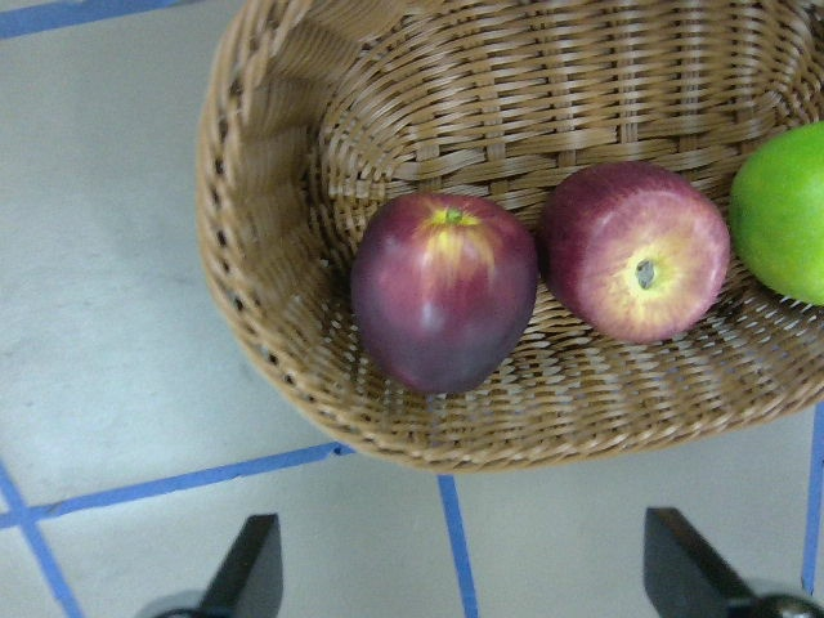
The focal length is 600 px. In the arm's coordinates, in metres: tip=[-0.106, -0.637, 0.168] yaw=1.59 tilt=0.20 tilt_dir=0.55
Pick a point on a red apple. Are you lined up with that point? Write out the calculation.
Red apple: at (444, 269)
Spot straight below the gripper: (421, 389)
Error right in the image ~ 0.009 m
Error up in the image ~ 0.052 m
Image right, in the arm's axes = (cos(yaw), sin(yaw)) = (cos(1.59), sin(1.59)) = (-0.019, 1.000)
Image up, in the arm's axes = (-sin(yaw), cos(yaw)) = (-1.000, -0.019)
Move = error right * image right + error up * image up = 0.009 * (-0.019, 1.000) + 0.052 * (-1.000, -0.019) = (-0.052, 0.008) m
New position = tip + move = (-0.106, -0.637) + (-0.052, 0.008) = (-0.158, -0.629) m
Distance to move = sqrt((-0.052)**2 + 0.008**2) = 0.053 m
Lined up (within 0.02 m)? 0.053 >= 0.02, so no
